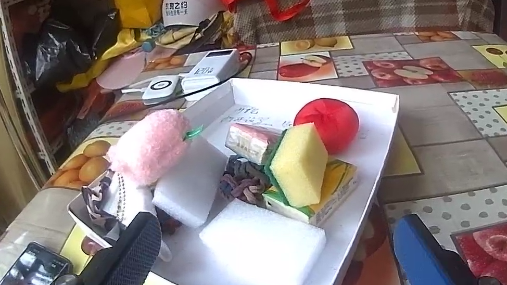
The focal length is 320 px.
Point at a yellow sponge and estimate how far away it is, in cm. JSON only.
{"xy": [296, 167], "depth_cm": 22.8}
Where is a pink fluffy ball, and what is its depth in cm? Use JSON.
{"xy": [152, 145], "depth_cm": 23.3}
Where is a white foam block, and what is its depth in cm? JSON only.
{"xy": [265, 246], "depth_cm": 23.0}
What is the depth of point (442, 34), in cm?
65.5
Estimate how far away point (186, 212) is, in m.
0.26
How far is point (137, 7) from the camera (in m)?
0.87
